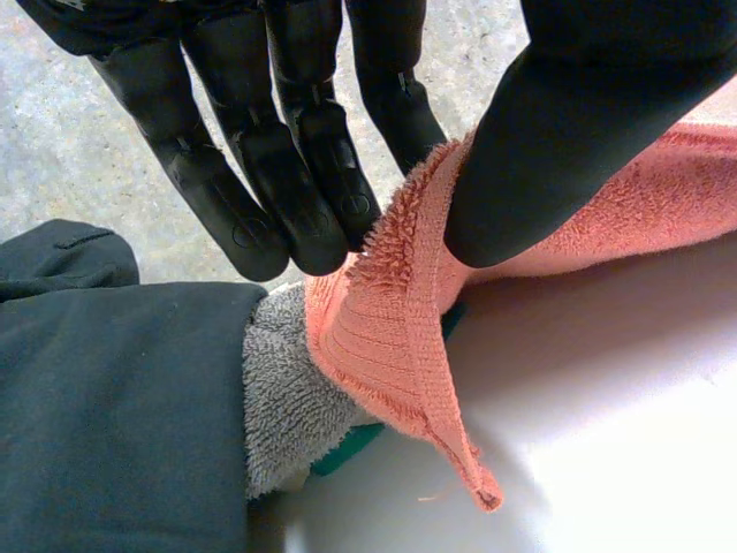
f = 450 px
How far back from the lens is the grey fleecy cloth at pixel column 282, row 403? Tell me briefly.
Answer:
About 17.1 centimeters from the camera.
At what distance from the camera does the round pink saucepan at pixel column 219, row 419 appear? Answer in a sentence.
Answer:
I'd need a view that shows the round pink saucepan, and this one doesn't.
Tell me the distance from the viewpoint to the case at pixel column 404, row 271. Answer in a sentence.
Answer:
The camera can't see the case from here.
